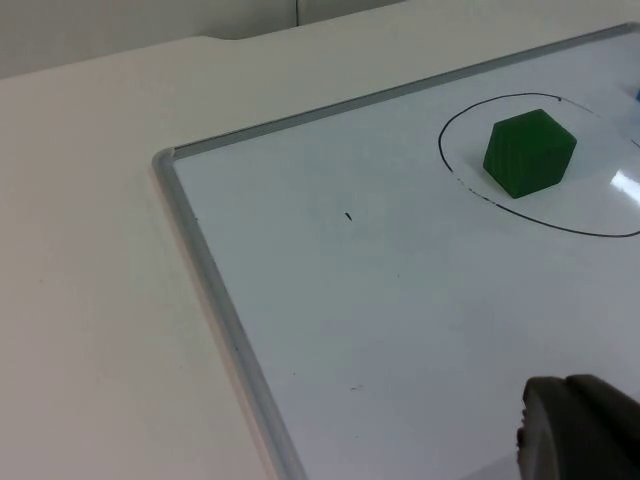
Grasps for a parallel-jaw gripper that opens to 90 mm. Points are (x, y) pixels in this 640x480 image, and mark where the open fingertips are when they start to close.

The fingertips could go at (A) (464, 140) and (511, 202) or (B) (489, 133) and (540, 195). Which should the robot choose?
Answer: B

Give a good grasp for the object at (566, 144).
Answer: [[485, 135], [565, 186]]

